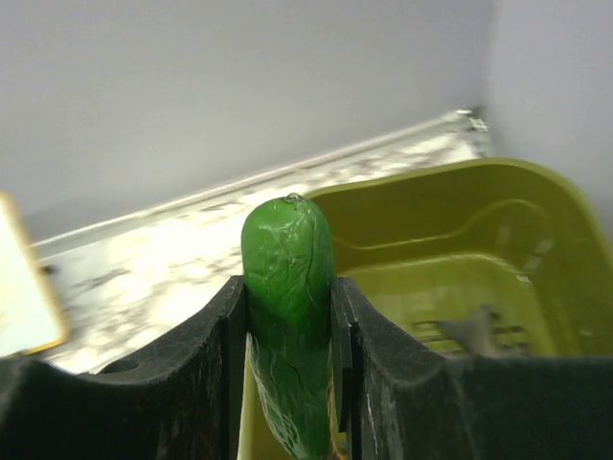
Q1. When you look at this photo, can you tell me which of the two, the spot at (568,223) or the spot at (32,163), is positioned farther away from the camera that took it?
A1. the spot at (32,163)

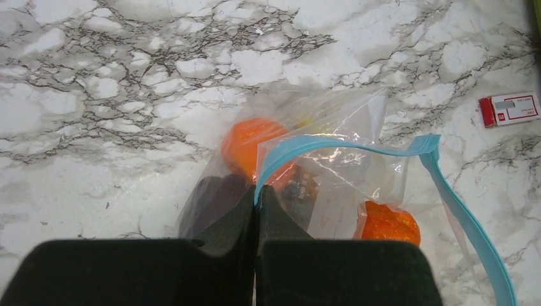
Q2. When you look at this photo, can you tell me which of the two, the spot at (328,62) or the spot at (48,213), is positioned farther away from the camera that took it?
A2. the spot at (328,62)

